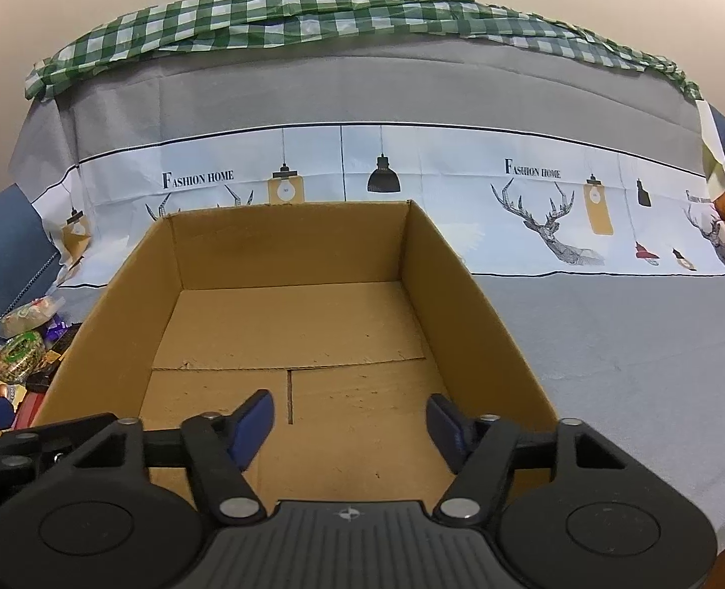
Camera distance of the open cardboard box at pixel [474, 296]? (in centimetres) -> 26.3 centimetres
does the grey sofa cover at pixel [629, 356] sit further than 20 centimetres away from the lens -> yes
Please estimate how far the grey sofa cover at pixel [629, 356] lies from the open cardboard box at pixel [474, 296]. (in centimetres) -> 29.9 centimetres
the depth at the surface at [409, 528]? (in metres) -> 0.051 metres
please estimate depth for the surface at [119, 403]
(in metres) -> 0.243 metres
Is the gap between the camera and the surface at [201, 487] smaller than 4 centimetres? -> no
